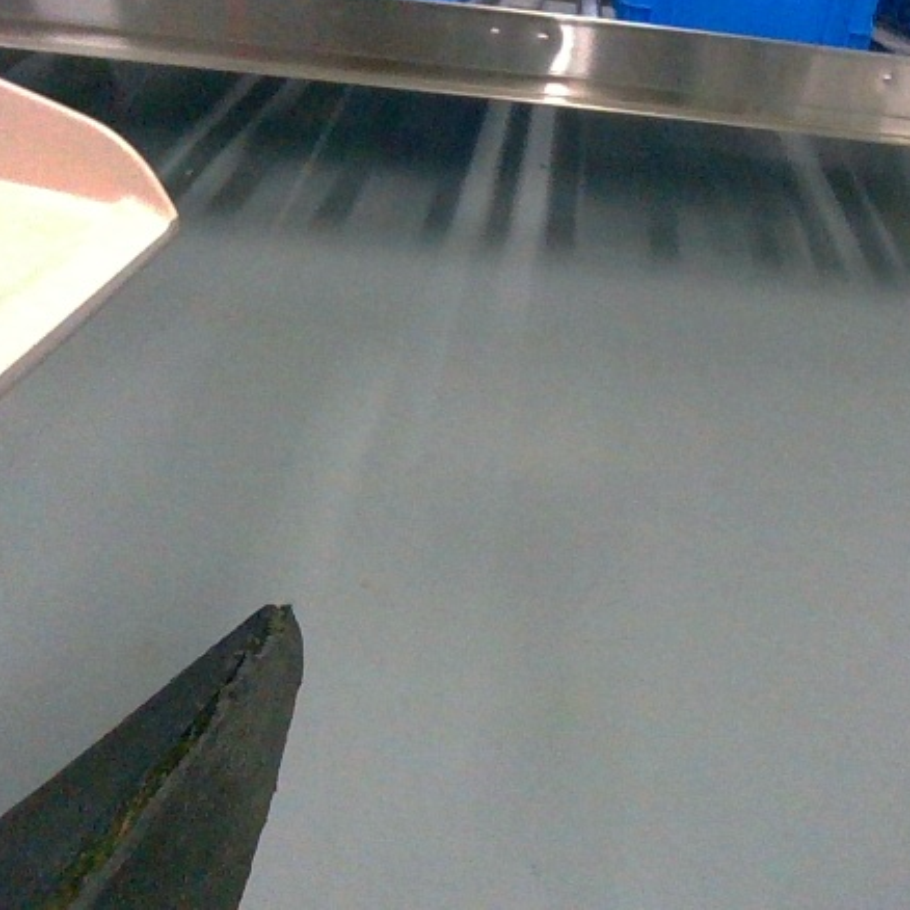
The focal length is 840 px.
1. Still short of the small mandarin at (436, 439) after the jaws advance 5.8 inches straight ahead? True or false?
I can't see the small mandarin here.
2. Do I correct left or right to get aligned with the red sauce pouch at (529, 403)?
I'd need a view that shows the red sauce pouch, and this one doesn't.
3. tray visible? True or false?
true
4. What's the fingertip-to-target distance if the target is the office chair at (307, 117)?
I can't find the office chair in this picture.
